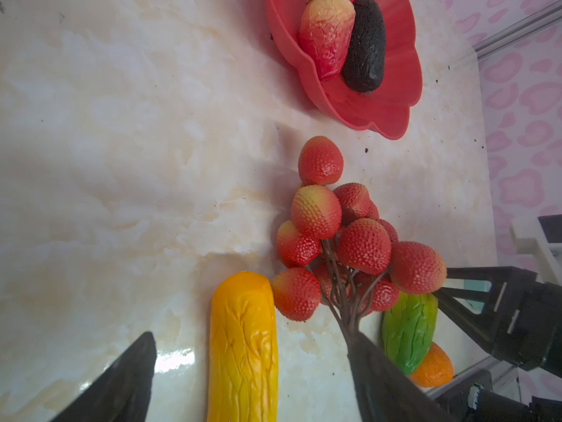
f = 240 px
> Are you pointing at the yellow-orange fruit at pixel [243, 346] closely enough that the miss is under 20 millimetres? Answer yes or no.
no
